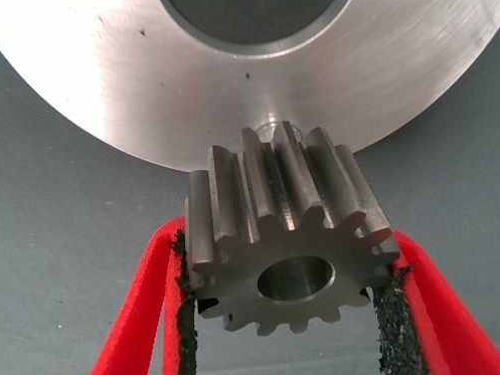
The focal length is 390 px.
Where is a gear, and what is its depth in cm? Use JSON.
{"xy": [290, 238], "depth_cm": 6.9}
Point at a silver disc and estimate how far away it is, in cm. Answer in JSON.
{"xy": [93, 34], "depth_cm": 9.5}
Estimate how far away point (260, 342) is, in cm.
21.2
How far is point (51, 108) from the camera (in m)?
0.115
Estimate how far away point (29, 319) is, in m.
0.181
